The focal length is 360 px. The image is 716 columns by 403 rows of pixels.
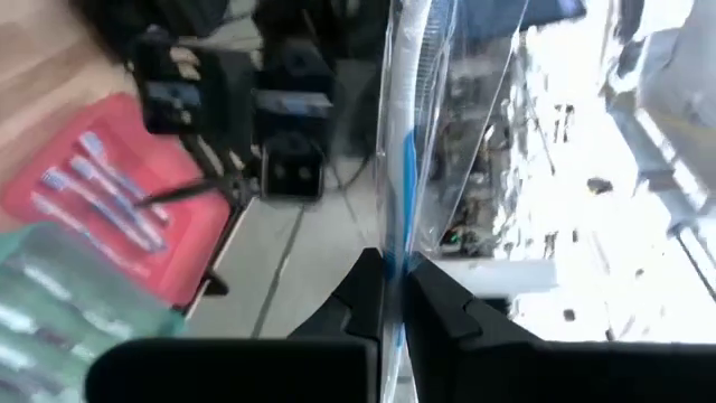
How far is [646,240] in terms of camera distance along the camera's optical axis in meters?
2.749

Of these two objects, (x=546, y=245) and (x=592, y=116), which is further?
(x=546, y=245)

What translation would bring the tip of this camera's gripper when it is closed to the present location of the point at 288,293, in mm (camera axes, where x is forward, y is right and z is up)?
(2567, -531, -656)

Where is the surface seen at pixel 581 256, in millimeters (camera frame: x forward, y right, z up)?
(3264, 2020, -494)

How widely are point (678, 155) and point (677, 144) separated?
0.072m

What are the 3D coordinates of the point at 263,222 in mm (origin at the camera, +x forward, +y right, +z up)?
(2448, -642, -133)

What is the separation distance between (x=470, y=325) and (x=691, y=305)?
3337 millimetres

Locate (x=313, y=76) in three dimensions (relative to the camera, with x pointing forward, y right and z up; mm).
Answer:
(225, -28, 78)

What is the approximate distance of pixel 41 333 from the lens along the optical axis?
396 millimetres

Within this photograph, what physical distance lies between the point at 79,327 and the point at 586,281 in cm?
372.7

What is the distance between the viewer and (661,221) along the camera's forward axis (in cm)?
265.9

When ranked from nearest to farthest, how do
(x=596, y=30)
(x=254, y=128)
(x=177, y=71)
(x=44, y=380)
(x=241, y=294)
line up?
1. (x=177, y=71)
2. (x=254, y=128)
3. (x=44, y=380)
4. (x=241, y=294)
5. (x=596, y=30)

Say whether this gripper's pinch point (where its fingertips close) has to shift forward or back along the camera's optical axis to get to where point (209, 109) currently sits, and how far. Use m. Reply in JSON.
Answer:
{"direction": "forward", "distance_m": 0.112}

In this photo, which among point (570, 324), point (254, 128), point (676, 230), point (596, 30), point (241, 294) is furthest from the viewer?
point (570, 324)

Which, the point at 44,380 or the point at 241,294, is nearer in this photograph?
the point at 44,380

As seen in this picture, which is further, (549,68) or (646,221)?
(549,68)

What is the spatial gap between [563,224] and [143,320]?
3625 millimetres

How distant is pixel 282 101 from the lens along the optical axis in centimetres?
22.9

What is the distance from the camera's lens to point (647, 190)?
2.686 m

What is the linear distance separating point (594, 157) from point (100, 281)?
143.24 inches

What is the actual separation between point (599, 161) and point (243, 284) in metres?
3.068

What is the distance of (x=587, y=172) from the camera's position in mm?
3184

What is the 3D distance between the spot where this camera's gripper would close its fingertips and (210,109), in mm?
169

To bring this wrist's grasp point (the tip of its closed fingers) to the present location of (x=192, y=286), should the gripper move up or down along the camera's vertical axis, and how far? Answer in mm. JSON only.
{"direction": "down", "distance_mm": 108}

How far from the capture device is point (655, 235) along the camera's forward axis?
2.692 meters

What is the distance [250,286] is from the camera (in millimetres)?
2251

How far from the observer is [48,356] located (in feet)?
1.317
